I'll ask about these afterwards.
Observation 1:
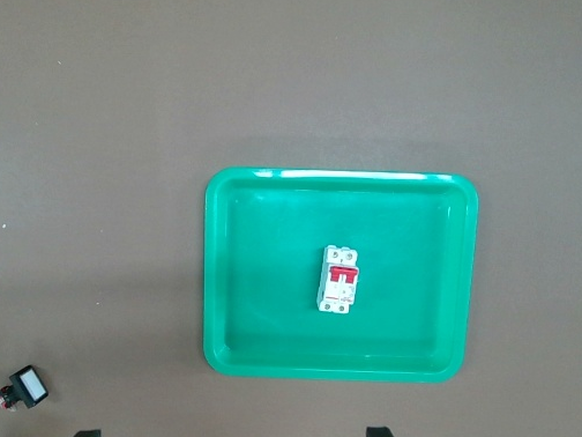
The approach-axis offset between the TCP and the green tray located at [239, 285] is 42.8 cm.
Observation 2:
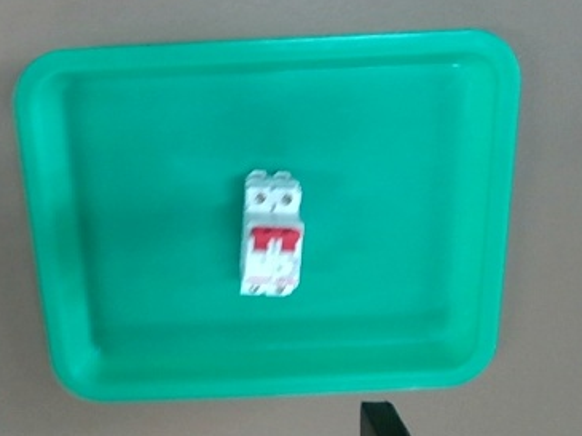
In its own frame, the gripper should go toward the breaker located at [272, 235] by 4.6 cm right and 0.4 cm up.
